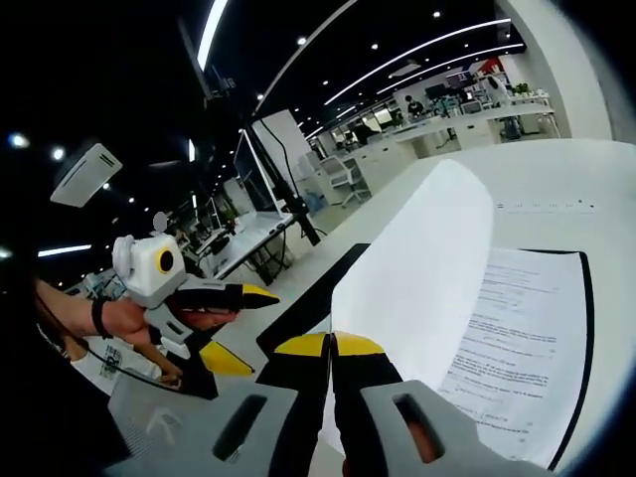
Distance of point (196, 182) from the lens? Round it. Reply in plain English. About 139cm from the camera.
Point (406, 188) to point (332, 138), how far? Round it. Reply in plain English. They're about 502cm apart.
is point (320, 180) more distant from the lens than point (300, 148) no
